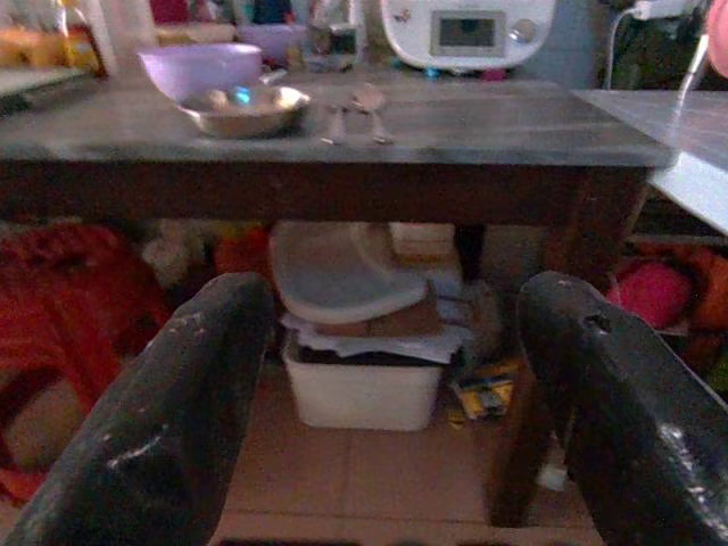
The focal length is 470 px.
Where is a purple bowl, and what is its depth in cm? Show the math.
Position in the image: (188, 79)
Edge pixels: (149, 76), (261, 66)
Span in pixels = √((261 - 149)² + (76 - 66)²) = 112 px
Real span ≈ 12.4 cm
Distance from the camera = focal length × real span / span in pixels = 470 × 12.4 / 112 = 52.0 cm
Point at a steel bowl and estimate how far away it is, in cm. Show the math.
Position in the image: (279, 110)
Edge pixels: (188, 115), (306, 109)
Span in pixels = √((306 - 188)² + (115 - 109)²) = 118 px
Real span ≈ 11.4 cm
Distance from the camera = focal length × real span / span in pixels = 470 × 11.4 / 118 = 45.4 cm
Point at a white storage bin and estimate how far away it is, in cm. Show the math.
Position in the image: (337, 395)
Edge pixels: (290, 376), (432, 407)
Span in pixels = √((432 - 290)² + (407 - 376)²) = 145 px
Real span ≈ 29.6 cm
Distance from the camera = focal length × real span / span in pixels = 470 × 29.6 / 145 = 95.9 cm
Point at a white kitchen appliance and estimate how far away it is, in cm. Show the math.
Position in the image: (446, 34)
Edge pixels: (387, 35), (547, 35)
Span in pixels = 547 - 387 = 160 px
Real span ≈ 25.8 cm
Distance from the camera = focal length × real span / span in pixels = 470 × 25.8 / 160 = 75.8 cm
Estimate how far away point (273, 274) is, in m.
0.947
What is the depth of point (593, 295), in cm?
8.6
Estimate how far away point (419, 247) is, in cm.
102.7
